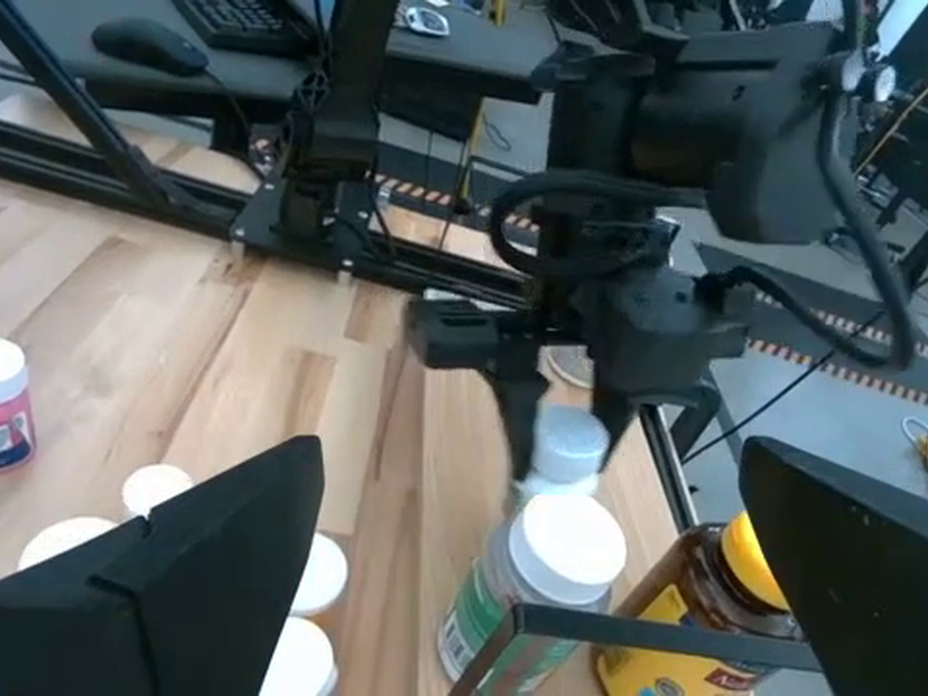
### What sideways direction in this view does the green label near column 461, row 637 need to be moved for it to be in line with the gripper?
right

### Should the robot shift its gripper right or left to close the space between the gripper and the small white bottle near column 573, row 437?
right

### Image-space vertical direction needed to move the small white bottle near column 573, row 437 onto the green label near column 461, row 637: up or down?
down

